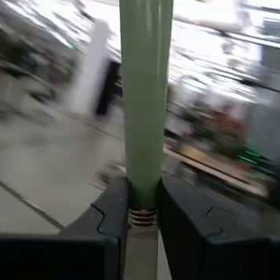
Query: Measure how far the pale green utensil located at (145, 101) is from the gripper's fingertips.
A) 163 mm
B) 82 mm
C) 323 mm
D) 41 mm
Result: D) 41 mm
